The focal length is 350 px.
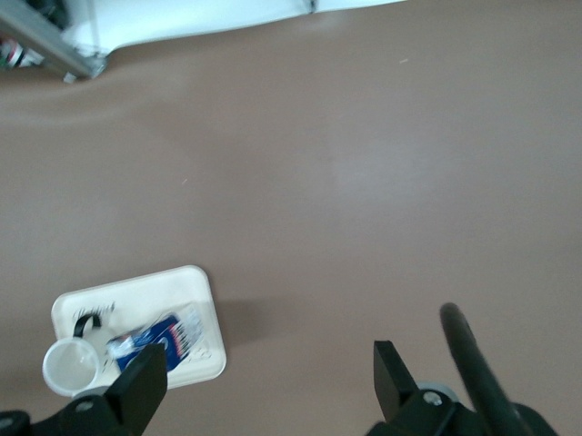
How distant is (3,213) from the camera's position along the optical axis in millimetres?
679

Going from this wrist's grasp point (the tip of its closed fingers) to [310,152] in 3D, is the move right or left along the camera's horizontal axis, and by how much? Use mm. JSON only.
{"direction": "right", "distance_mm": 44}

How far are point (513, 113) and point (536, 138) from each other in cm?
6.6

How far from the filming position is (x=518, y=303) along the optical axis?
2.204 ft

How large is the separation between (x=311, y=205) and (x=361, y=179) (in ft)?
0.353

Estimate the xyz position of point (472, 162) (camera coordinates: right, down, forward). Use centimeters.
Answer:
(34.2, -10.9, 66.7)

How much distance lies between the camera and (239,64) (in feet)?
2.192

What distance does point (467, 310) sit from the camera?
2.208 feet

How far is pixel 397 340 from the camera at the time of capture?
0.676 metres

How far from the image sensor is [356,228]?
67.2cm

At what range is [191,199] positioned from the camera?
2.212 ft

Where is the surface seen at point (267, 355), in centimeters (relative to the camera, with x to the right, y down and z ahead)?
(-4.9, 26.4, 67.9)

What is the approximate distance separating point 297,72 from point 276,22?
0.104 meters

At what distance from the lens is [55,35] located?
58.6cm

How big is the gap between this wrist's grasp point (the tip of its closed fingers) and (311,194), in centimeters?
52.1

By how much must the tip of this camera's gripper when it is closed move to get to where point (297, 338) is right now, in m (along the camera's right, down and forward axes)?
(0.020, 0.170, 0.514)

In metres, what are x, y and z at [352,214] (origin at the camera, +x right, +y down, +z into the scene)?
(0.113, -0.009, 0.672)

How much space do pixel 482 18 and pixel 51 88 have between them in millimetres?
836

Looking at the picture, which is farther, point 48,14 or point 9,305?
point 9,305

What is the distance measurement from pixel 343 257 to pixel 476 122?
14.23 inches

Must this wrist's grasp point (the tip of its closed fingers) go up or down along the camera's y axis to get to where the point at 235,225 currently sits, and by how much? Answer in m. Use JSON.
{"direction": "up", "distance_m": 0.048}

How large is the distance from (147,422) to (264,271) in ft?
1.804

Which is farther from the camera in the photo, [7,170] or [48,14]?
[7,170]

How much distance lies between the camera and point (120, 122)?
67.3 centimetres
